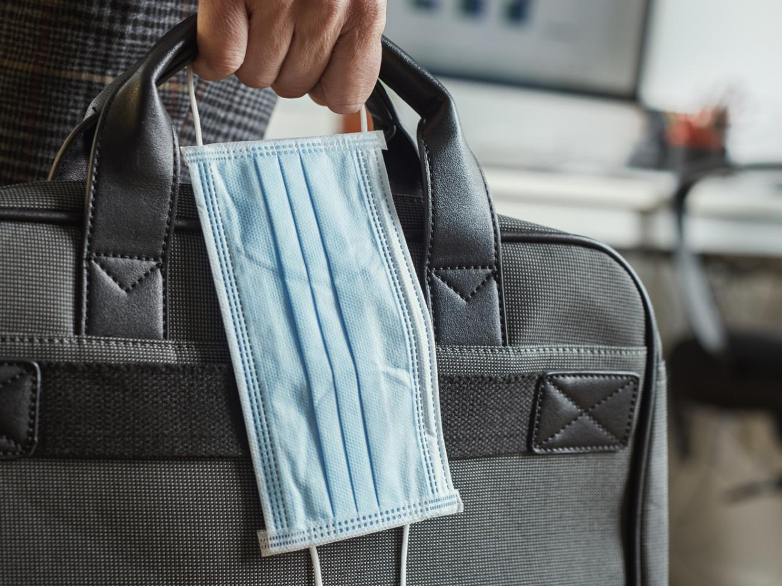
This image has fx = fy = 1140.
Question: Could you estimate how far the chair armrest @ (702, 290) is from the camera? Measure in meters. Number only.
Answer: 1.220

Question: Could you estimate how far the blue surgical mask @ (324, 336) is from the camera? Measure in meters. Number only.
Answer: 0.497

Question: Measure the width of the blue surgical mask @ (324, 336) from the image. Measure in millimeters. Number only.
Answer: 88

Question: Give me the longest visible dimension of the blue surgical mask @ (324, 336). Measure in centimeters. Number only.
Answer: 17.5

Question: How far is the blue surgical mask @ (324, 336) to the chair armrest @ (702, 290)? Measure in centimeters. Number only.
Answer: 80.6

